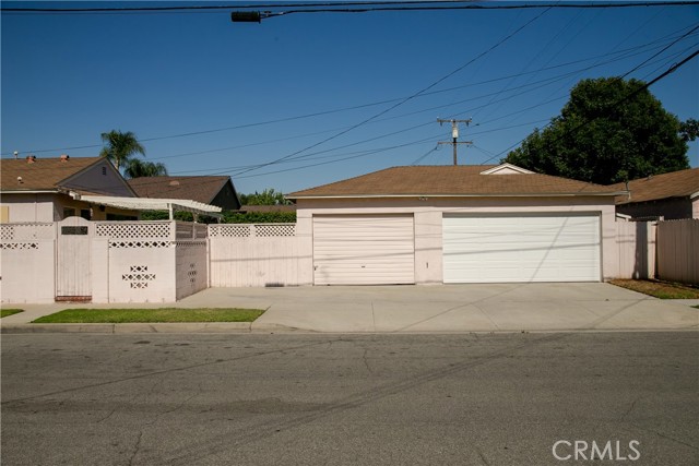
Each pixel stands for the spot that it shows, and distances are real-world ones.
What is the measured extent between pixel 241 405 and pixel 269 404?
0.28 metres

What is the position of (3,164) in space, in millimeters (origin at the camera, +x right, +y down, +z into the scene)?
(-13811, -2749, 21547)

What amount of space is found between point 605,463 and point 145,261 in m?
11.9

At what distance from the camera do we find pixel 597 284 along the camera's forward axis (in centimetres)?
1655

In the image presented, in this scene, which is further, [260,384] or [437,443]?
[260,384]

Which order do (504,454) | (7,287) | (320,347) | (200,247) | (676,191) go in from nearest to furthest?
(504,454)
(320,347)
(7,287)
(200,247)
(676,191)

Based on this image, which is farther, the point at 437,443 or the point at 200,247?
the point at 200,247

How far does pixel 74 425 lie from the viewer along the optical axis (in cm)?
507

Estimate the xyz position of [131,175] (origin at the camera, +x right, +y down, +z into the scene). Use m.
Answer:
(-19.57, -5.20, 48.44)

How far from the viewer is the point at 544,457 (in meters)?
4.27

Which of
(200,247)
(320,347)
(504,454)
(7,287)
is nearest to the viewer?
(504,454)

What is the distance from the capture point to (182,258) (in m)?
14.3

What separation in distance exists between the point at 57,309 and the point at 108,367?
6288 mm

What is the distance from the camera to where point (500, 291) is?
15039 millimetres

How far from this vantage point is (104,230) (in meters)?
13.6

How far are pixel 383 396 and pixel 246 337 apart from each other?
4.35 m

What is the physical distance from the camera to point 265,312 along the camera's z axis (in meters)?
11.9

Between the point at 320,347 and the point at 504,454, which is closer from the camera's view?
the point at 504,454

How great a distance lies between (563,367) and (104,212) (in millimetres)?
19273

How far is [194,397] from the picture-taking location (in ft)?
19.4

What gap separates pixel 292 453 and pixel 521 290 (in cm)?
1207

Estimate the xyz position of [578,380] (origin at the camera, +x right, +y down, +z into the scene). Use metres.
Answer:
(2.77, 1.79, 6.54)

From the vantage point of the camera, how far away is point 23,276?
44.7 feet
